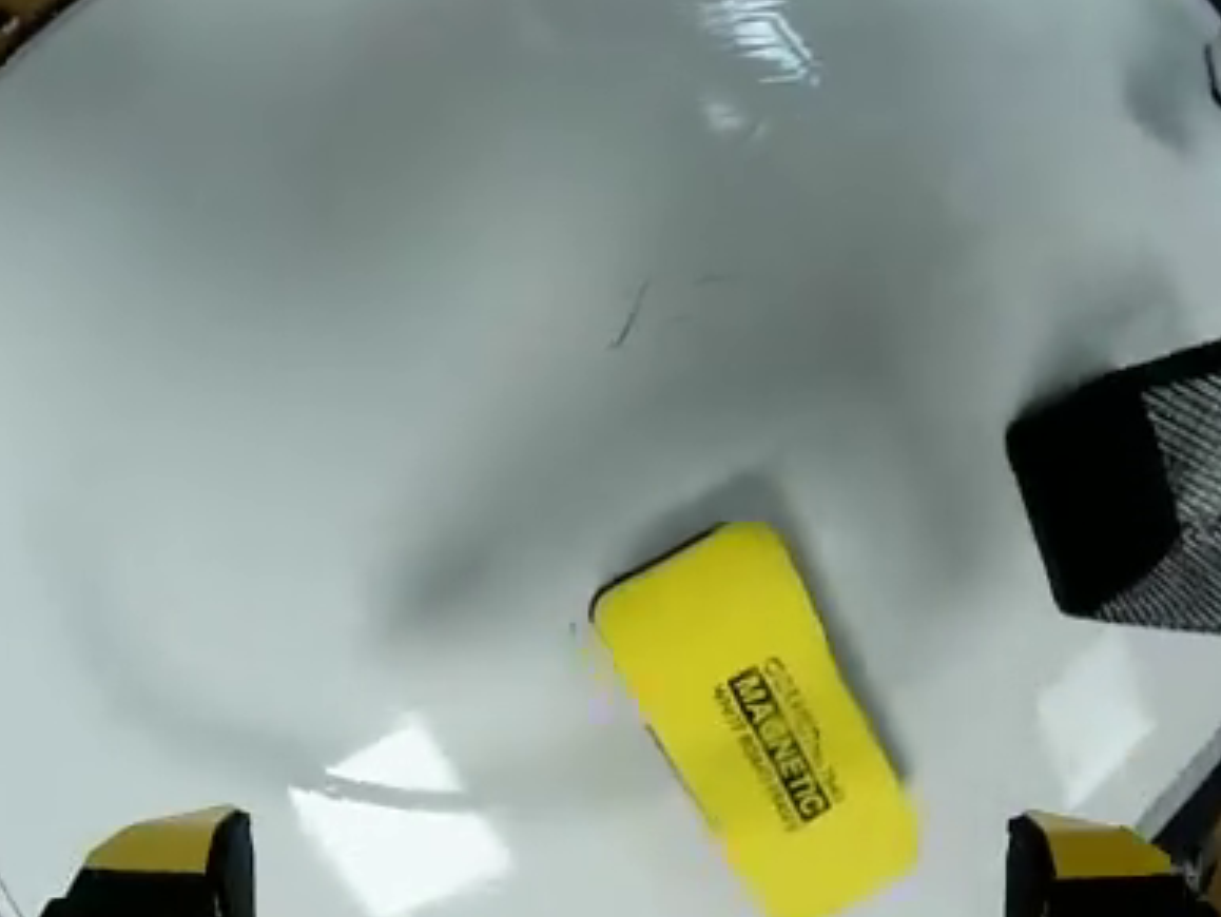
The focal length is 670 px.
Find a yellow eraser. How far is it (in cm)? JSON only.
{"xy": [716, 633], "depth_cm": 15.5}
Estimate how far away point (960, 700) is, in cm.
18.9
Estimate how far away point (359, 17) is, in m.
0.173
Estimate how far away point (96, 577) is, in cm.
16.5
